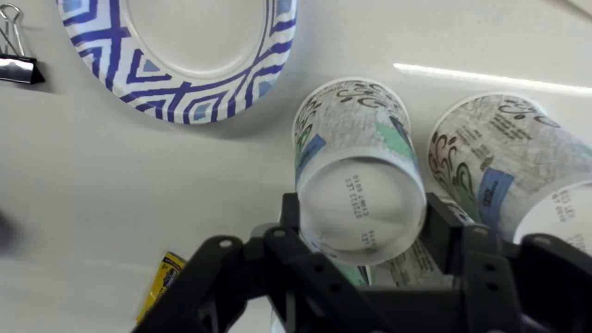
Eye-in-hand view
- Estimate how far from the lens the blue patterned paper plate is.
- 9.6 in
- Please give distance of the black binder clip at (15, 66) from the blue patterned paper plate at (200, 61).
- 5.6 in
